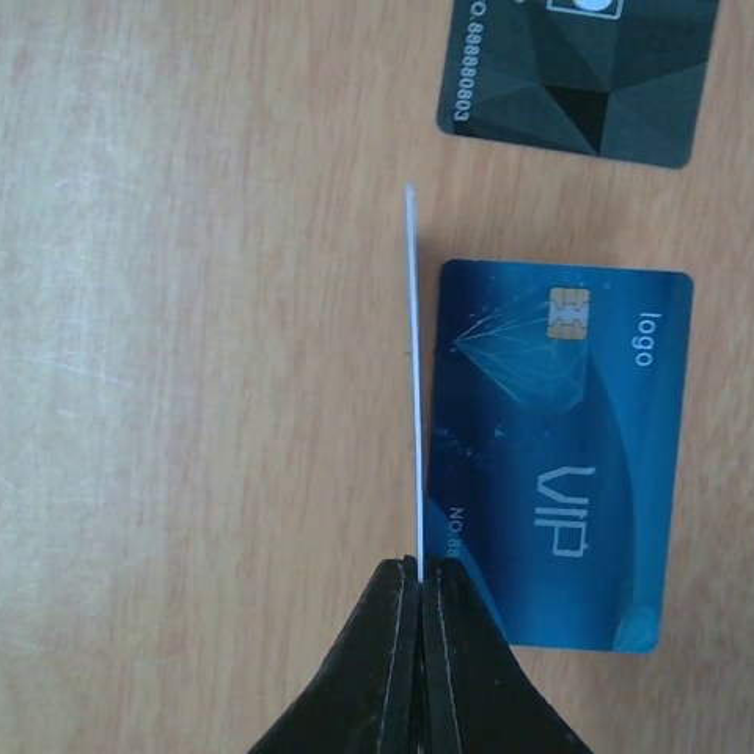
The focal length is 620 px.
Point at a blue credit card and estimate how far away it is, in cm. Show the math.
Location: (561, 360)
Edge pixels: (539, 644), (568, 265)
Size in the image = sqrt((568 - 539)**2 + (644 - 265)**2) = 380 px
Actual size ~ 8.4 cm
Distance from the camera = focal length * actual size / size in the image = 620 * 8.4 / 380 = 13.7 cm
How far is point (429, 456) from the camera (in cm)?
13.5
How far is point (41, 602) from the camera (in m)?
0.14
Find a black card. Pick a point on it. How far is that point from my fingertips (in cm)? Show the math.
Where the fingertips would meet: pixel (419, 591), depth ~ 9.5 cm
Black card: pixel (588, 77), depth ~ 12.7 cm
Forward = object depth - fingertip depth = 12.7 - 9.5 = 3.2 cm
Right of the fingertips ~ 3.5 cm
Down from the fingertips ~ -9.5 cm
Distance = sqrt(forward**2 + right**2 + down**2) = sqrt(3.2**2 + 3.5**2 + (-9.5)**2) = 10.6 cm
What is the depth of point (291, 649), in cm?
14.2
